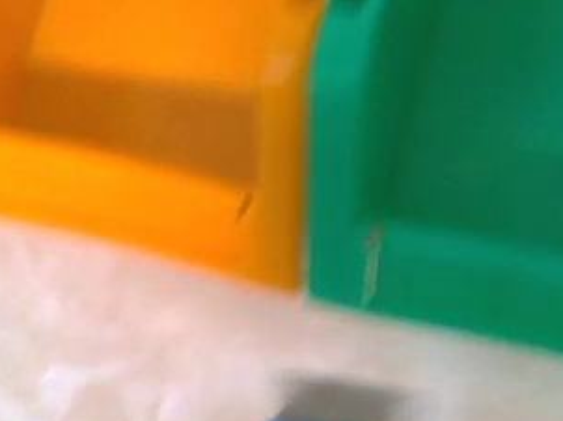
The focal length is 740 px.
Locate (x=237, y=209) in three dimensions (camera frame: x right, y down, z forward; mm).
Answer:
(-10, 0, 171)

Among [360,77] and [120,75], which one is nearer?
[360,77]

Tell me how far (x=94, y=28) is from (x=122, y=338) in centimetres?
9.6

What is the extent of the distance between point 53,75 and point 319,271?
0.118 m

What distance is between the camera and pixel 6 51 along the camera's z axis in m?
0.233

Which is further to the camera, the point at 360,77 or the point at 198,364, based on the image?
the point at 198,364

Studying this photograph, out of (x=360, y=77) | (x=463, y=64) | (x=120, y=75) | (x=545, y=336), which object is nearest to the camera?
(x=360, y=77)

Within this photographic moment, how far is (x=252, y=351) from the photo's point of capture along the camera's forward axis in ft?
0.686

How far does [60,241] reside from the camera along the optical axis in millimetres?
228

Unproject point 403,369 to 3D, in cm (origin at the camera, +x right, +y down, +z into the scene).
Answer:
(3.4, 4.4, 19.9)

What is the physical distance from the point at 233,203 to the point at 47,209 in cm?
5.3

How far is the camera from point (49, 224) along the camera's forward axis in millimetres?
195

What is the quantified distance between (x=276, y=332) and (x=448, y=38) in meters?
0.097

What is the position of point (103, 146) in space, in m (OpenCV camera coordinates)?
(-0.053, -0.019, 0.227)

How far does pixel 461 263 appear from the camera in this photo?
0.155 meters

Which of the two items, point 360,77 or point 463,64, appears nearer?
point 360,77

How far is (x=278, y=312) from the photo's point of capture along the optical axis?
0.686 feet

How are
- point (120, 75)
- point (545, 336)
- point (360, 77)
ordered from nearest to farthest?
point (360, 77), point (545, 336), point (120, 75)

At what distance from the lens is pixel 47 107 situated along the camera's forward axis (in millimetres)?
234

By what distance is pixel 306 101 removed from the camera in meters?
0.139

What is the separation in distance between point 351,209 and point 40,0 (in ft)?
0.462

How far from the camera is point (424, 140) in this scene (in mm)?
205

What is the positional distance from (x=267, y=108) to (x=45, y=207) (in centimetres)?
7.8
